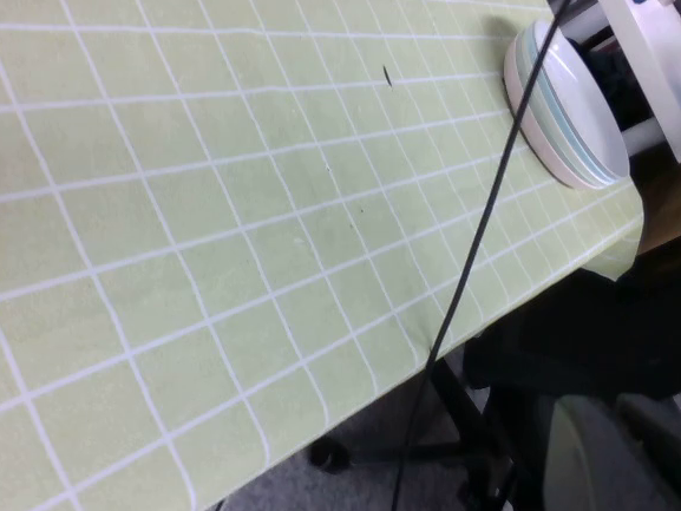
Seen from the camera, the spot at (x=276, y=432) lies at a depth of 36.3 cm.
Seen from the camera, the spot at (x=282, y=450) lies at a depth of 36.2 cm.
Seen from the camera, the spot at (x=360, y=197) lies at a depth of 50.2 cm.
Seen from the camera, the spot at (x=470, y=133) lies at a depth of 67.5 cm.
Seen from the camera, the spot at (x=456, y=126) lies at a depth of 66.1 cm.
